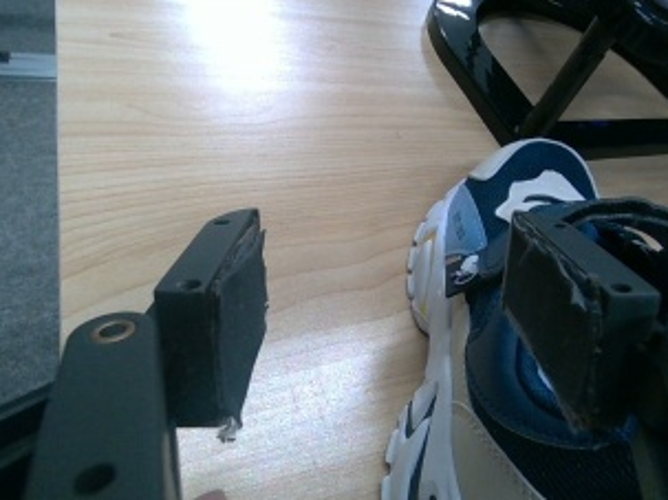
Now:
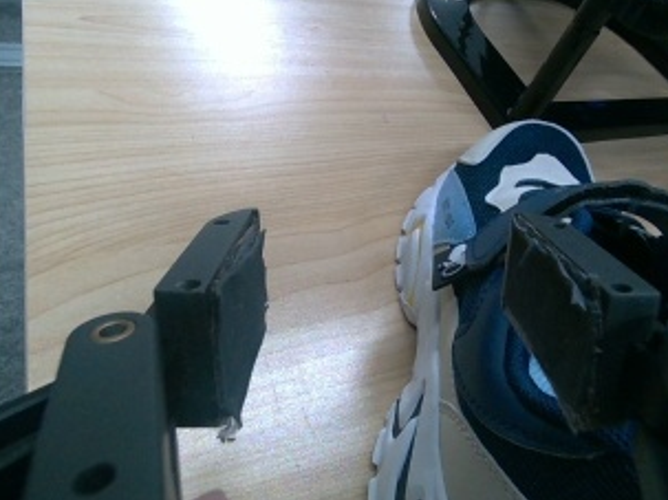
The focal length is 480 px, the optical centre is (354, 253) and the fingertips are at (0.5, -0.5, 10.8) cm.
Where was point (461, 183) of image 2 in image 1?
[472, 198]
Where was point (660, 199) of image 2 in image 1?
[660, 215]
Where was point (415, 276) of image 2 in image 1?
[427, 285]
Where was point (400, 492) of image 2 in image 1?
[413, 488]
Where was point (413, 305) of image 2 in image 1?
[424, 312]
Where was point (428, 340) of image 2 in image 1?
[440, 345]
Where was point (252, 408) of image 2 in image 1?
[272, 408]
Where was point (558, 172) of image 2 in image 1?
[565, 189]
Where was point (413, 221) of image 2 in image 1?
[424, 233]
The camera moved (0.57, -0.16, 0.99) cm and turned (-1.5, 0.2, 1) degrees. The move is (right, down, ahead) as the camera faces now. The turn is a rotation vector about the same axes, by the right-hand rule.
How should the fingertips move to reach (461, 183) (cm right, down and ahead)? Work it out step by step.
Match in image 1: (472, 198)
Lens distortion: small
Without the rotation = (472, 198) rotated by (1.5, -0.2, -1) degrees = (470, 183)
Disparity in x = 470 − 461 = 9 px, too small to triangulate
Estimated depth ≈ 20.5 cm
Right of the camera = (x − centre x) × depth / focal length = (461 − 354) × 20.5 / 480 = 4.6 cm
Down from the camera = (y − centre y) × depth / focal length = (183 − 253) × 20.5 / 480 = -3.0 cm
Offset = (right, down, depth) − fingertips = (4.6, -3.0, 20.5) − (0.5, -0.5, 10.8) = (4.1, -2.5, 9.7) cm
If I closed now, would that point be between the fingertips? no
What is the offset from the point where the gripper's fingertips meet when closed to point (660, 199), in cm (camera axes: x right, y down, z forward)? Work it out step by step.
Match in image 1: (660, 215)
Lens distortion: small
Without the rotation = (660, 215) rotated by (1.5, -0.2, -1) degrees = (658, 197)
Disparity in x = 658 − 660 = -2 px, too small to triangulate
Estimated depth ≈ 13.5 cm
Right of the camera = (x − centre x) × depth / focal length = (660 − 354) × 13.5 / 480 = 8.6 cm
Down from the camera = (y − centre y) × depth / focal length = (199 − 253) × 13.5 / 480 = -1.5 cm
Offset = (right, down, depth) − fingertips = (8.6, -1.5, 13.5) − (0.5, -0.5, 10.8) = (8.1, -1.0, 2.7) cm
If I closed now, would that point be between the fingertips? no
